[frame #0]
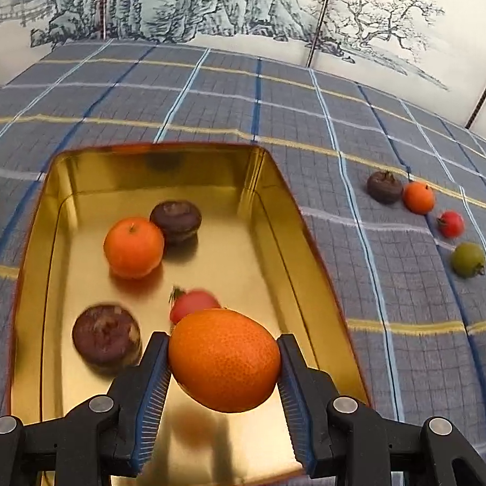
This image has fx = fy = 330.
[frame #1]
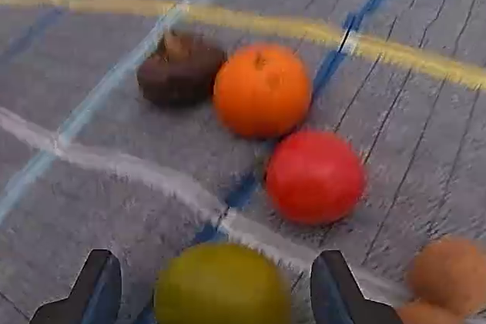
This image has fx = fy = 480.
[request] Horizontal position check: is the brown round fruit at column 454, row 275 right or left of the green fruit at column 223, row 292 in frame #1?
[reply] right
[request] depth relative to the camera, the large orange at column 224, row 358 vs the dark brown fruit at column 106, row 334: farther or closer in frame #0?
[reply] closer
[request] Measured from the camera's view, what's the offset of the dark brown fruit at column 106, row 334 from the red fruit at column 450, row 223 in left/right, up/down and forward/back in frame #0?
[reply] 12.4 inches left; 3.1 inches down; 4.8 inches back
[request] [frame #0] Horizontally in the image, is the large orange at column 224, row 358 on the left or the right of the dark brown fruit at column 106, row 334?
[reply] right
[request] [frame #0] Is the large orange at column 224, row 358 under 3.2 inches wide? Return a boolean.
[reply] true
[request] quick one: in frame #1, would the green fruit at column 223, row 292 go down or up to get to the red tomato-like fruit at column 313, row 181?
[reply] up
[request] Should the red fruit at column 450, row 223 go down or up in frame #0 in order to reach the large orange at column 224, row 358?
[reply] down
